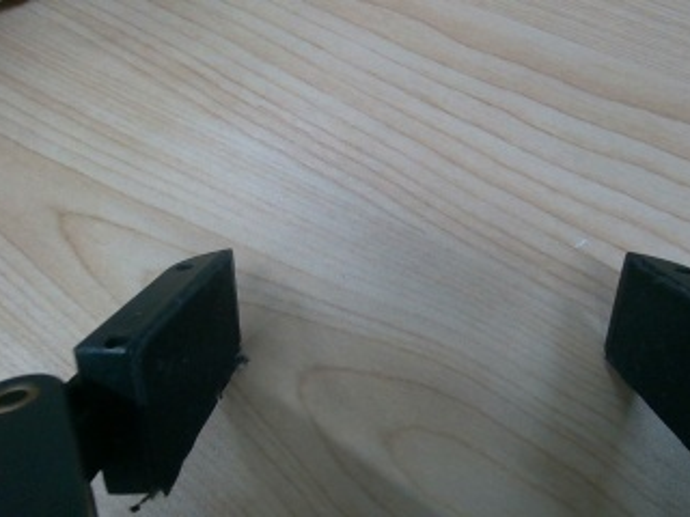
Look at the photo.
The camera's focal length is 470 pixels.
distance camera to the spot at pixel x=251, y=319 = 10.7 cm
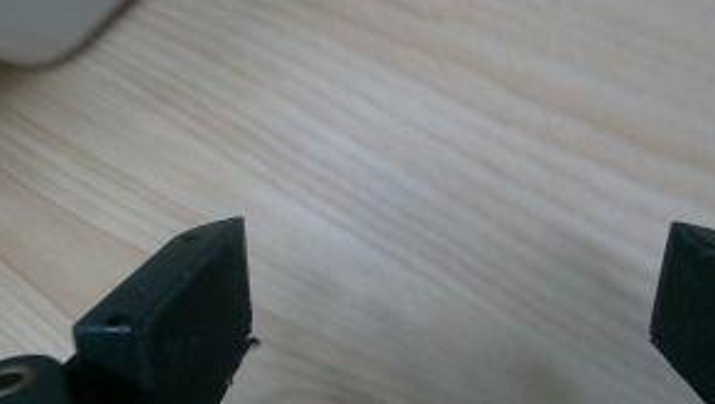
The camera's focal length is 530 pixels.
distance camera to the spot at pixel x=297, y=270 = 13.8 cm
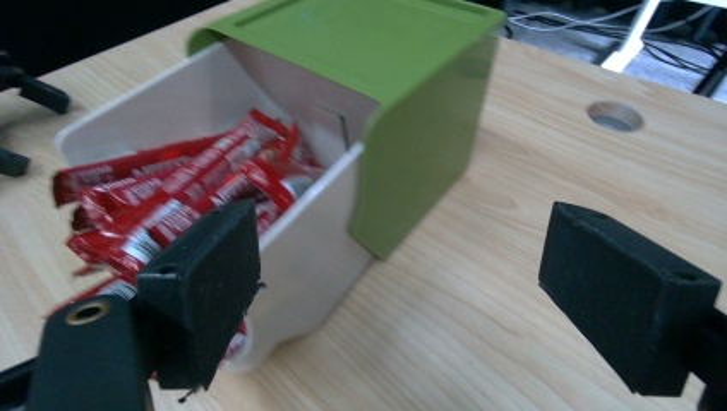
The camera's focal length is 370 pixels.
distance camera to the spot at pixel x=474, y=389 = 20.4 cm
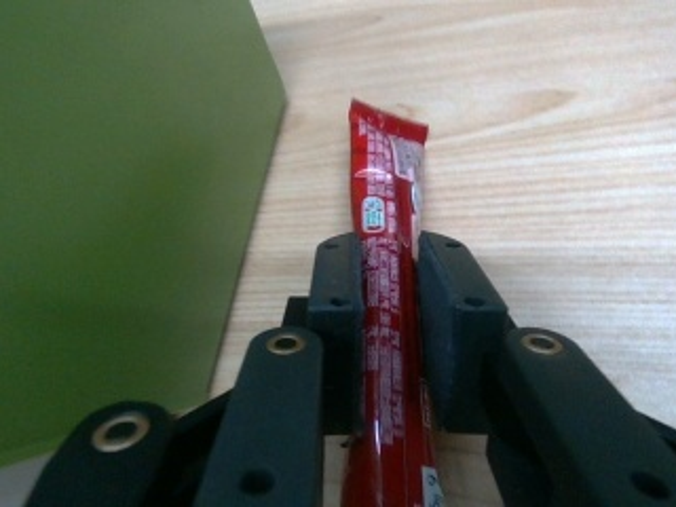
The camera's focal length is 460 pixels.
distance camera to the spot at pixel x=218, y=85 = 12.7 cm
